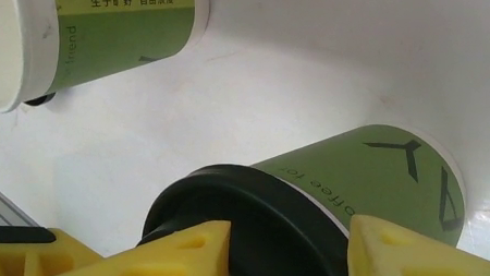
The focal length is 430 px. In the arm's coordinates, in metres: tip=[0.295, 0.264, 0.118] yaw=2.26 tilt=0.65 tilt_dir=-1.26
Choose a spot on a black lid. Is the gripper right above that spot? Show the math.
Black lid: pixel (289, 273)
Spot straight below the gripper: (295, 239)
Gap right in the image ≈ 0.001 m
Gap up in the image ≈ -0.005 m
Image right, in the arm's axes = (cos(yaw), sin(yaw)) = (cos(2.26), sin(2.26)) = (-0.636, 0.772)
Image up, in the arm's axes = (-sin(yaw), cos(yaw)) = (-0.772, -0.636)
Move = gap right · image right + gap up · image up = 0.001 · (-0.636, 0.772) + (-0.005) · (-0.772, -0.636) = (0.003, 0.004) m
New position = tip + move = (0.295, 0.264) + (0.003, 0.004) = (0.298, 0.268) m
Length of the move = √(0.003² + 0.004²) = 0.005 m
Lined up (within 0.02 m)? 0.005 < 0.02, so yes
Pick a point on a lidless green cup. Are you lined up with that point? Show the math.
Lidless green cup: pixel (52, 8)
Spot straight below the gripper: (295, 239)
Gap right in the image ≈ -0.129 m
Gap up in the image ≈ 0.045 m
Image right, in the arm's axes = (cos(yaw), sin(yaw)) = (cos(2.26), sin(2.26)) = (-0.636, 0.772)
Image up, in the arm's axes = (-sin(yaw), cos(yaw)) = (-0.772, -0.636)
Move = gap right · image right + gap up · image up = -0.129 · (-0.636, 0.772) + 0.045 · (-0.772, -0.636) = (0.047, -0.128) m
New position = tip + move = (0.295, 0.264) + (0.047, -0.128) = (0.342, 0.136) m
Length of the move = √(0.047² + (-0.128)²) = 0.136 m
Lined up (within 0.02 m)? 0.136 ≥ 0.02, so no
